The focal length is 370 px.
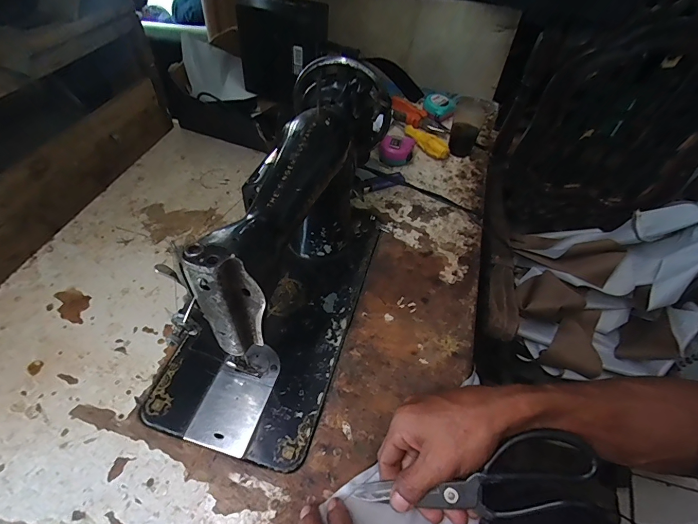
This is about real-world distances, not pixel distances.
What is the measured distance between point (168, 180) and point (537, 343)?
829mm

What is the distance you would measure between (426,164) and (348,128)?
260 mm

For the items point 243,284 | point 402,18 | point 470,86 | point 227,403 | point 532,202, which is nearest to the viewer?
point 243,284

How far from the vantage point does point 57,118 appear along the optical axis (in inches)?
25.30

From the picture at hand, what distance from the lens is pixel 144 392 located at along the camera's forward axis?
0.385 m

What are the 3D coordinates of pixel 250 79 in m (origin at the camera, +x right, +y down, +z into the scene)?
(-0.193, -0.356, 0.716)

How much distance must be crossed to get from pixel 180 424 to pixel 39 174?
0.504 meters

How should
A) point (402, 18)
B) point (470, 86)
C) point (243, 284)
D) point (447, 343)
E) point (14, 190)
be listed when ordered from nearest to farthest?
point (243, 284)
point (447, 343)
point (14, 190)
point (402, 18)
point (470, 86)

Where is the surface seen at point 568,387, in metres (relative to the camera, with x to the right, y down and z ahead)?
(0.188, 0.108, 0.314)

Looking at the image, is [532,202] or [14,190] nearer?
[14,190]

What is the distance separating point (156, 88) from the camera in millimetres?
780

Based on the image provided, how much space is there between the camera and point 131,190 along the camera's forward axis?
568 mm

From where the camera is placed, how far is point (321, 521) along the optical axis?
1.021ft

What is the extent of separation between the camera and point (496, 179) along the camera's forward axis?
97.1 centimetres

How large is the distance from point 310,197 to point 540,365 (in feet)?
2.360

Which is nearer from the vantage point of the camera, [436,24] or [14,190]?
[14,190]

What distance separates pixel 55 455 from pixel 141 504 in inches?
3.86

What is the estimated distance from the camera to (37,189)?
595 millimetres

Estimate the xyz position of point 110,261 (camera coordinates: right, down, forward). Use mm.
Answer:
(-315, 0, 485)

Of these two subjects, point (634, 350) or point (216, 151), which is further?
point (634, 350)

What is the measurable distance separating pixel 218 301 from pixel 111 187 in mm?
416

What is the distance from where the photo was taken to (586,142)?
0.879 meters

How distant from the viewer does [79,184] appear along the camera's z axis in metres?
0.665
